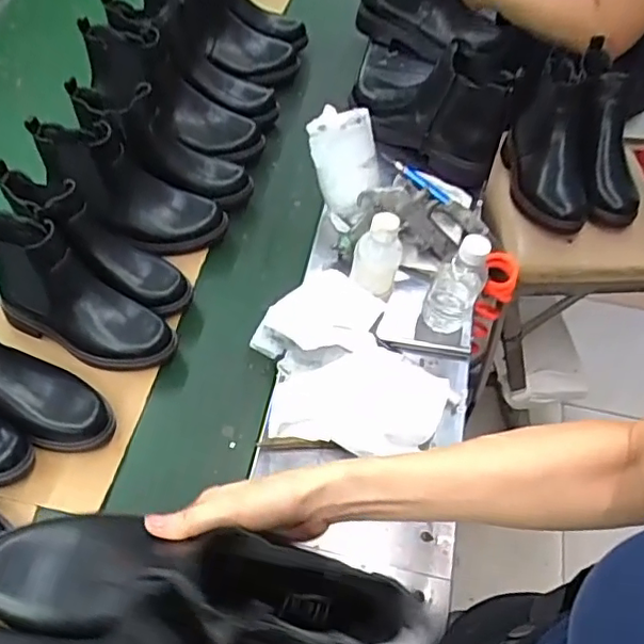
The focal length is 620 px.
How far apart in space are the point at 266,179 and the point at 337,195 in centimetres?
22.3

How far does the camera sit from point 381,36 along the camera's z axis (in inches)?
50.29

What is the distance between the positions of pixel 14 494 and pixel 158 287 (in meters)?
0.32

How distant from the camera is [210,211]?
3.061 feet

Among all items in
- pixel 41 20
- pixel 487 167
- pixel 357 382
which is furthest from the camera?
pixel 41 20

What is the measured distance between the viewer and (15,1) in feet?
4.01

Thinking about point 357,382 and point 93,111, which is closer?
point 357,382

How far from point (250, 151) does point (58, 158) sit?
1.102ft

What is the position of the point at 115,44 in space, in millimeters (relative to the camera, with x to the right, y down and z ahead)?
(-303, -393, 951)

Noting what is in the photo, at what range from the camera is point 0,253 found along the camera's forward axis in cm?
72.7

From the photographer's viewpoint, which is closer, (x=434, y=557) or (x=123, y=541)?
(x=123, y=541)

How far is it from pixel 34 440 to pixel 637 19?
1214mm

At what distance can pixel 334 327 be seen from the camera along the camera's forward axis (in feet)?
2.50

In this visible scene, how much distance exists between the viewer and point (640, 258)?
104.9cm

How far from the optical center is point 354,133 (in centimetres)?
85.0

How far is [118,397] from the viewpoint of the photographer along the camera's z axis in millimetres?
732

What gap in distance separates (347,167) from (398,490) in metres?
0.56

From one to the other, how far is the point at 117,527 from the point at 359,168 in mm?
613

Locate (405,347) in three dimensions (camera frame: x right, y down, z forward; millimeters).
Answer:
(105, 37, 806)

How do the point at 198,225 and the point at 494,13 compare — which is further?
the point at 494,13

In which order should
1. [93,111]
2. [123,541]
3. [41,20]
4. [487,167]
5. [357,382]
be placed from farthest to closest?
[41,20] → [487,167] → [93,111] → [357,382] → [123,541]

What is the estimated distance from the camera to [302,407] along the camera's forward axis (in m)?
0.67

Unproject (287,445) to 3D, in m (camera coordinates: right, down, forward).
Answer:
(-0.040, 0.141, 0.679)
